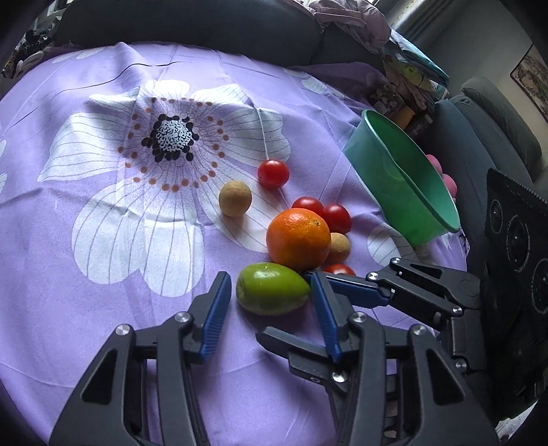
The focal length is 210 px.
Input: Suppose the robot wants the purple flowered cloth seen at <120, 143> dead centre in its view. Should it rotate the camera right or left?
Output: left
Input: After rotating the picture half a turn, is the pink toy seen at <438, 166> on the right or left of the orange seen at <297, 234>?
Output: left
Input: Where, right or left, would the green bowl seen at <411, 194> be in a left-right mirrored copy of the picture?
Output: left
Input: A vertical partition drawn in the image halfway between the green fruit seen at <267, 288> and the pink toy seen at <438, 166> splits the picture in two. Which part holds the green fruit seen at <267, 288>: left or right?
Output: left
